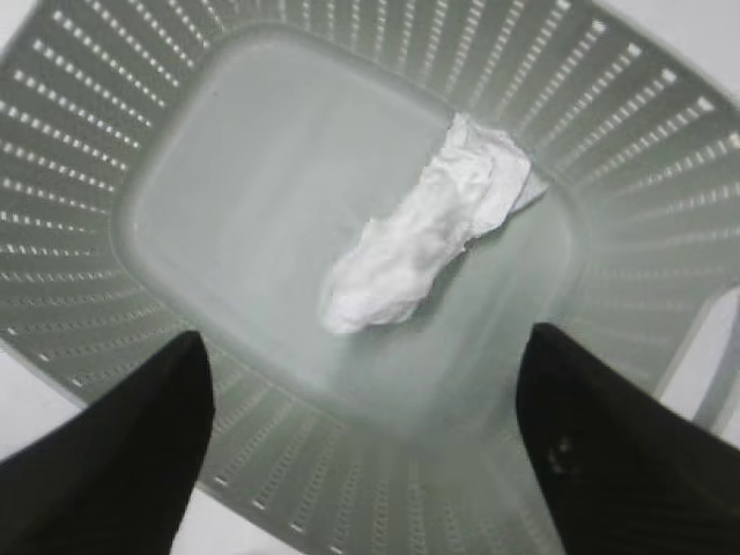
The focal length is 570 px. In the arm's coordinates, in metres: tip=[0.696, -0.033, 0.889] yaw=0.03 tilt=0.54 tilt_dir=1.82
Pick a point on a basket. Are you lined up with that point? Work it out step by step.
Basket: at (104, 149)
Going straight down, the gripper lands at: (397, 345)
Error right in the image ≈ -0.108 m
Error up in the image ≈ 0.076 m
Image right, in the arm's axes = (cos(yaw), sin(yaw)) = (cos(0.03), sin(0.03)) = (1.000, 0.030)
Image up, in the arm's axes = (-sin(yaw), cos(yaw)) = (-0.030, 1.000)
Move = error right × image right + error up × image up = -0.108 × (1.000, 0.030) + 0.076 × (-0.030, 1.000) = (-0.110, 0.073) m
Goal = tip + move = (0.696, -0.033) + (-0.110, 0.073) = (0.586, 0.040) m
Length of the move = √((-0.110)² + 0.073²) = 0.132 m
Lined up (within 0.02 m)? 0.132 ≥ 0.02, so no
